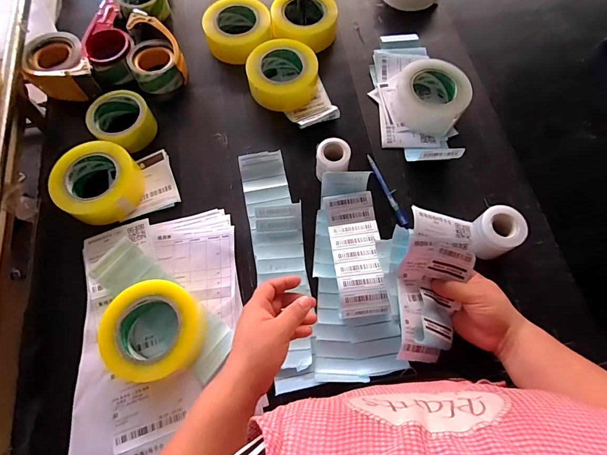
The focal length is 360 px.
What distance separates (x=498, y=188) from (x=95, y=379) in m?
0.652

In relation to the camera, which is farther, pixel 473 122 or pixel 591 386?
pixel 473 122

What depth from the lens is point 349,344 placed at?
1.661ft

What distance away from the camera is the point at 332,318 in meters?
0.518

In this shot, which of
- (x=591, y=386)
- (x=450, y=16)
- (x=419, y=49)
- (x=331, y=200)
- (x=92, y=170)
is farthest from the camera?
(x=450, y=16)

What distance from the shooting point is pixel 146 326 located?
0.514 metres

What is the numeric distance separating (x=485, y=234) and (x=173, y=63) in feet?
1.871

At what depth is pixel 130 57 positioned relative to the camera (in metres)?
0.630

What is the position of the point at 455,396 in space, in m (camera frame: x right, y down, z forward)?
(0.134, 0.148, 0.321)

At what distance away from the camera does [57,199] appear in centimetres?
53.6

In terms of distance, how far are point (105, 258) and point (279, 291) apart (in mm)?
261

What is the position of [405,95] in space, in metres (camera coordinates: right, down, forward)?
(0.173, -0.223, 0.605)

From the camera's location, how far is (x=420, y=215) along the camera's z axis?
46.7cm

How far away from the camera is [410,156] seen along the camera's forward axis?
0.599 meters

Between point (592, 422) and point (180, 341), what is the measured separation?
41.3 centimetres

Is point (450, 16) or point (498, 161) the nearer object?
point (498, 161)

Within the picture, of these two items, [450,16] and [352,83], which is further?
[450,16]

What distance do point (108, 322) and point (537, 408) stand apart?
0.465 meters

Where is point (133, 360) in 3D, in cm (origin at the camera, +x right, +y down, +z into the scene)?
(-20.9, 16.3, 45.6)

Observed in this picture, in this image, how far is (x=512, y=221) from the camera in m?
0.501

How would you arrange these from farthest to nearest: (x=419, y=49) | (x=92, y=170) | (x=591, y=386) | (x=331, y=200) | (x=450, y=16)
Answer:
(x=450, y=16)
(x=419, y=49)
(x=92, y=170)
(x=331, y=200)
(x=591, y=386)

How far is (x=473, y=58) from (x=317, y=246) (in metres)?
0.475

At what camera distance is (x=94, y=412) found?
0.474 meters
